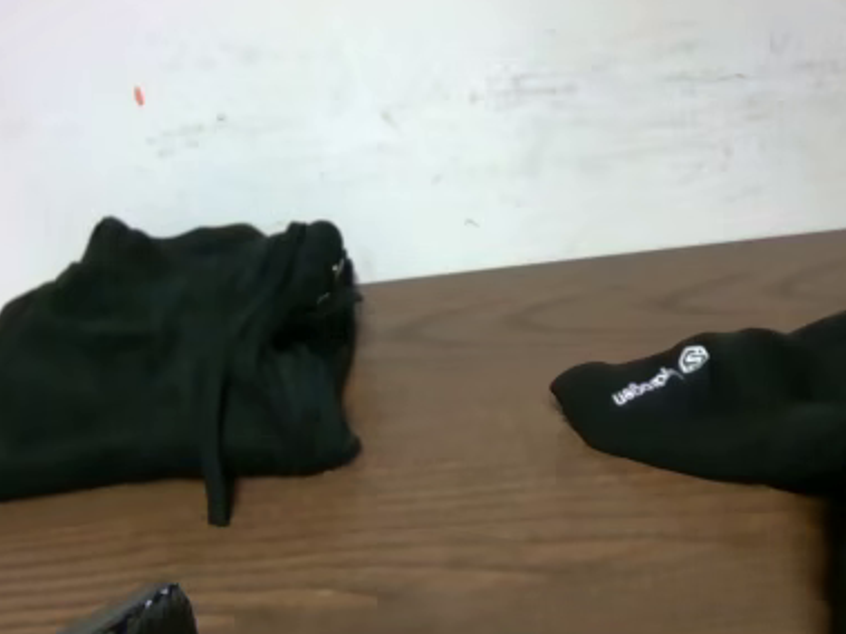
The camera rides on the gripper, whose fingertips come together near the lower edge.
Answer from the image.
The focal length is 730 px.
For the next grasp on the dark cloth at [155, 371], shift left or shift right?
left
